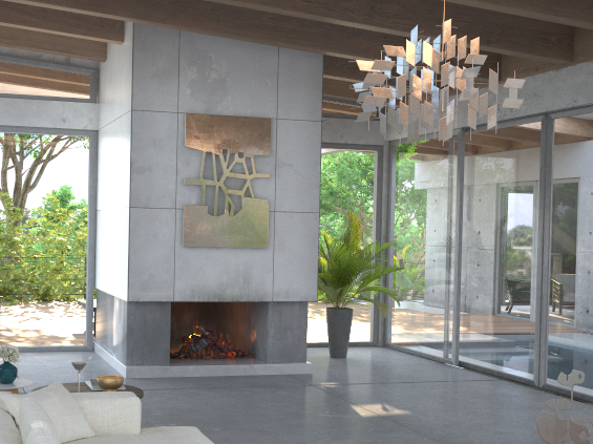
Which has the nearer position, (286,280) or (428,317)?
(286,280)

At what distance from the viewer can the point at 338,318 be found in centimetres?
1114

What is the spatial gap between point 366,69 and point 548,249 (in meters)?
5.88

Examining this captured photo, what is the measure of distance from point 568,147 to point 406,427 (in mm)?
3477

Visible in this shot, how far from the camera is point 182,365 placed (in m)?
9.42

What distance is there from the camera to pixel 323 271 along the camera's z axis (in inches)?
456

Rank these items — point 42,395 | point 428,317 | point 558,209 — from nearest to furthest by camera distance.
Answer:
1. point 42,395
2. point 558,209
3. point 428,317

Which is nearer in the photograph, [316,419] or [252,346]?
[316,419]

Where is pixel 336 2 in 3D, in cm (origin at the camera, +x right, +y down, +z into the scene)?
(33, -187, 805)

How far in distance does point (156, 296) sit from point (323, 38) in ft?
10.0

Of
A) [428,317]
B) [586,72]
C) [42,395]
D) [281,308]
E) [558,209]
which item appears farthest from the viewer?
[428,317]

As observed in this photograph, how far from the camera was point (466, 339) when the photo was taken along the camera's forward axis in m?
10.8

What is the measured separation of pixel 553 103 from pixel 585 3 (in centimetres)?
177

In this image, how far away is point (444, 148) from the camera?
1121cm

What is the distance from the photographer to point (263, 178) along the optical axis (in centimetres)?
971

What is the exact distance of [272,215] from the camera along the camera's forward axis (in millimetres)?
9738

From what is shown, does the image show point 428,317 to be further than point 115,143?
Yes

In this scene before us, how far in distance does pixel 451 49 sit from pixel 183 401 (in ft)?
15.8

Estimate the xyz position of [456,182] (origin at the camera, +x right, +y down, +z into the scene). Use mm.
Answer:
(1833, -457, 10940)

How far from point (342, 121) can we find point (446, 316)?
9.75 feet

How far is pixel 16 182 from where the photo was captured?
10.9 metres

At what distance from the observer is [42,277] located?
10964 millimetres

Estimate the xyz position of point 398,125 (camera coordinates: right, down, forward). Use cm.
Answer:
(47, -45, 439)
